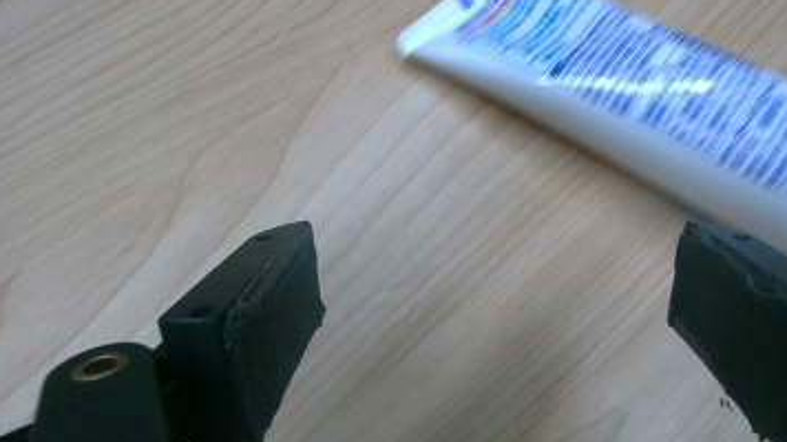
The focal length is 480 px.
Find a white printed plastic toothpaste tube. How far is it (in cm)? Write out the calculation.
Pixel: (765, 155)
Edges: (652, 182), (718, 49)
Size in pixels = √((718 - 652)² + (182 - 49)²) = 148 px
True size ≈ 4.4 cm
Depth = focal length × true size / size in pixels = 480 × 4.4 / 148 = 14.3 cm
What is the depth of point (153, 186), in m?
0.138
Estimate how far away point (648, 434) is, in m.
0.127
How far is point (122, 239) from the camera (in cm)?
13.2
